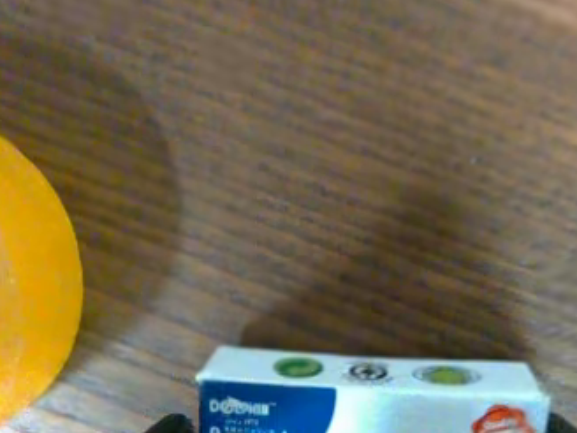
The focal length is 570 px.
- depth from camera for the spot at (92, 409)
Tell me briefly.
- Estimated at 4.2 inches.
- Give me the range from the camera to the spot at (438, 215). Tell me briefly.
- The depth is 3.7 inches.
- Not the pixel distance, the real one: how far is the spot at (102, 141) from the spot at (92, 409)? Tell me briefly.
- Straight line: 1.9 inches.
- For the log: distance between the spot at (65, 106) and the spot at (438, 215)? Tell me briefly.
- Estimated: 2.5 inches.
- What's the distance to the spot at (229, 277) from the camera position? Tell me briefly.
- Somewhere near 4.0 inches.
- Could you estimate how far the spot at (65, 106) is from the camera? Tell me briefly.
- Close to 4.0 inches.
